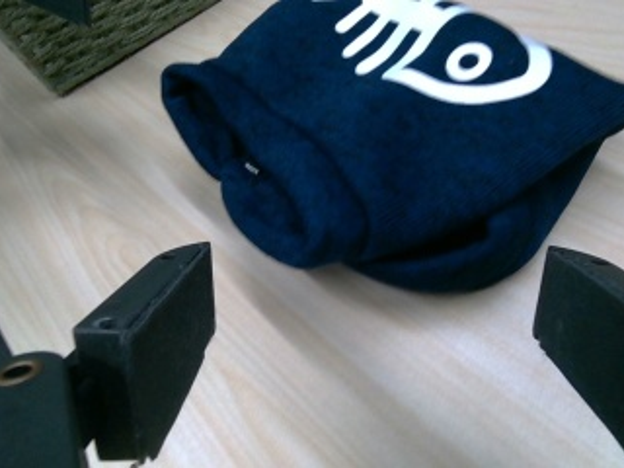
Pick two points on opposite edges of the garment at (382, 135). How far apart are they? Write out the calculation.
Real span ≈ 21.4 cm
Edges: (163, 93), (582, 175)
Span in pixels = √((582 − 163)² + (175 − 93)²) = 427 px
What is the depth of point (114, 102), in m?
0.33
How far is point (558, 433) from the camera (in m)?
0.14
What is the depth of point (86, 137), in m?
0.31
